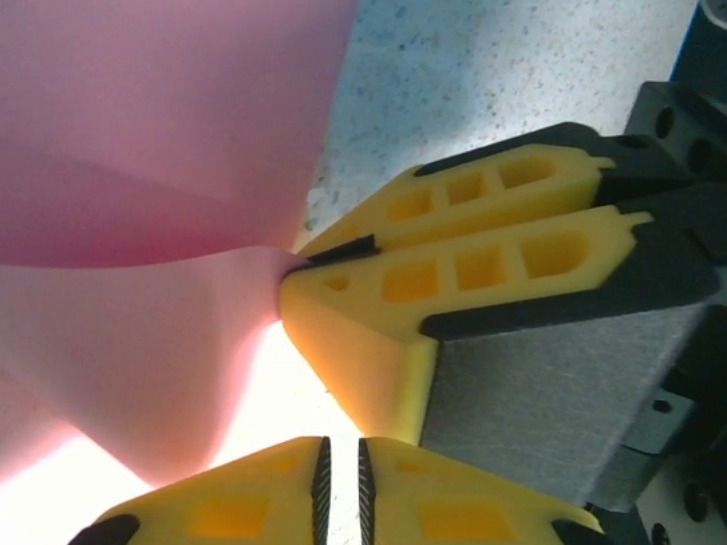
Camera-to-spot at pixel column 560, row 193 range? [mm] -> The z-distance from the camera to the spot at pixel column 560, row 193 is 96 mm.
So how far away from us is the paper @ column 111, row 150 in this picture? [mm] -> From where the picture was taken, the paper @ column 111, row 150 is about 77 mm away.
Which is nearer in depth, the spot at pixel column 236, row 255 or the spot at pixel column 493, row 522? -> Comparing the spot at pixel column 236, row 255 and the spot at pixel column 493, row 522, the smaller distance from the camera belongs to the spot at pixel column 493, row 522.
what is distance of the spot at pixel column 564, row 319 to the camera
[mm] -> The spot at pixel column 564, row 319 lies at roughly 72 mm from the camera.
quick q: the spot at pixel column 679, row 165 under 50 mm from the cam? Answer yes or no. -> No.
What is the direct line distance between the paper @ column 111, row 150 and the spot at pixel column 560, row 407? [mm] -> Measured in 3D, the distance from the paper @ column 111, row 150 to the spot at pixel column 560, row 407 is 79 mm.
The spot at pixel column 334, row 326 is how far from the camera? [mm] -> The range from the camera to the spot at pixel column 334, row 326 is 92 mm.
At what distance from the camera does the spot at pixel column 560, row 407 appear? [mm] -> From the viewpoint of this photo, the spot at pixel column 560, row 407 is 82 mm away.
